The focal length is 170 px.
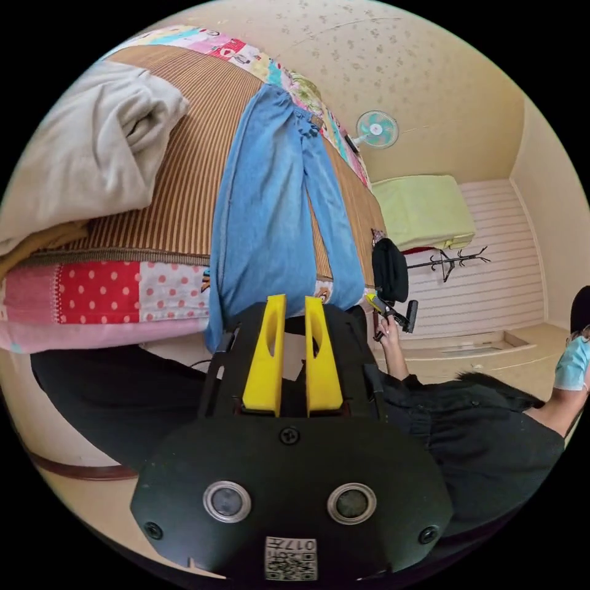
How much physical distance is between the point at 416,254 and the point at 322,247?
2172 millimetres

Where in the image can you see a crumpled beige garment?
[86, 154]

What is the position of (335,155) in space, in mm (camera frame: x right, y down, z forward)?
(207, -778, 719)

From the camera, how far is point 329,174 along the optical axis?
0.491m

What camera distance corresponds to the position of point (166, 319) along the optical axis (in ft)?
0.636

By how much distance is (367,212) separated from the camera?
930 mm

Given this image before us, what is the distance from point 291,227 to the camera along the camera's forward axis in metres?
0.357

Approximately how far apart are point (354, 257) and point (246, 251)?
0.416 m

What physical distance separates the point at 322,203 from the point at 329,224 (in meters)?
0.068

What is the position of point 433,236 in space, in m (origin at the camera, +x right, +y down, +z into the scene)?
(1.555, -0.733, 1.540)

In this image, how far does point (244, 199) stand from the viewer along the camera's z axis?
0.262 meters

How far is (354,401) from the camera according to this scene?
2.42 inches

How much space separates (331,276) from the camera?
0.481m

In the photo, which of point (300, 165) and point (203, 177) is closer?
point (203, 177)

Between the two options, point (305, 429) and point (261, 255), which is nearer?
point (305, 429)

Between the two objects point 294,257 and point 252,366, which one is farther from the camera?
point 294,257

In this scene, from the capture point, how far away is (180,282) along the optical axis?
194mm

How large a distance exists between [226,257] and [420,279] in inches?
98.28
